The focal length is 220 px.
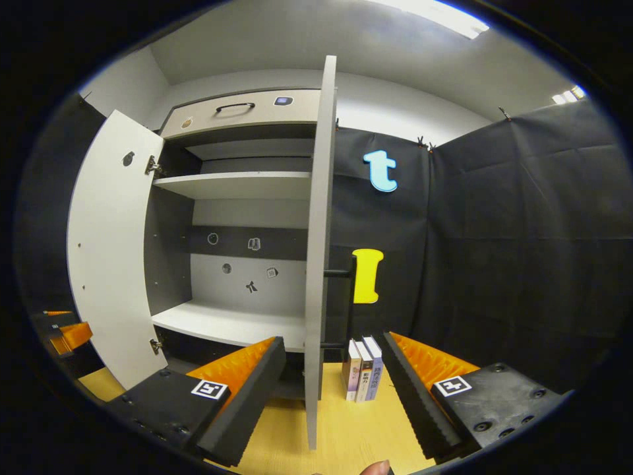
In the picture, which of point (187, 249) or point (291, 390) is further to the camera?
point (187, 249)

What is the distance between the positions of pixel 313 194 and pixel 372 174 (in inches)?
39.43

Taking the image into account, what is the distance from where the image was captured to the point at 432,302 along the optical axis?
3.208 ft

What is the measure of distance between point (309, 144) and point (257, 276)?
1.803 feet

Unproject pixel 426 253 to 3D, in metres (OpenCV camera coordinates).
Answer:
(0.640, 0.101, 1.110)

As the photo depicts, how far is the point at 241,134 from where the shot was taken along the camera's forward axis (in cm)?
51.9

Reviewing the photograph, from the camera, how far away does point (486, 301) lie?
2.146ft

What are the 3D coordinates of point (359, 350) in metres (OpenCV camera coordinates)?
(0.135, 0.414, 0.580)

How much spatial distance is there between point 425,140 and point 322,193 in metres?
1.47

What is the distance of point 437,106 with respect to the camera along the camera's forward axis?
1.62 m

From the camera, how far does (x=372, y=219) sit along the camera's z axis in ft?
3.52

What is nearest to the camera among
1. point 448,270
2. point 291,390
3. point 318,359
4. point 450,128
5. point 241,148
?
point 318,359

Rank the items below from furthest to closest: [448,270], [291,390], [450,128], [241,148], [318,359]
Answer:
[450,128]
[448,270]
[241,148]
[291,390]
[318,359]

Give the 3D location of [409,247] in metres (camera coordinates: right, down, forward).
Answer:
(0.517, 0.059, 1.098)

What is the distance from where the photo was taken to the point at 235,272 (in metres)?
0.75

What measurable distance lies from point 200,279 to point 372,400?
2.717 ft

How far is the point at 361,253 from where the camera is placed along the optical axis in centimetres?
104.4

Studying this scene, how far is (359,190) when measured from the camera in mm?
1068

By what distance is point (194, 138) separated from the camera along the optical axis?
1.622 ft

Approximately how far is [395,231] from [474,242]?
43.3 centimetres

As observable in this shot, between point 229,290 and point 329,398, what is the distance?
0.59m

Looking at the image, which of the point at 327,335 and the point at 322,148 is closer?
the point at 322,148

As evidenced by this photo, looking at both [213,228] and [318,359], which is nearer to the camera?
[318,359]
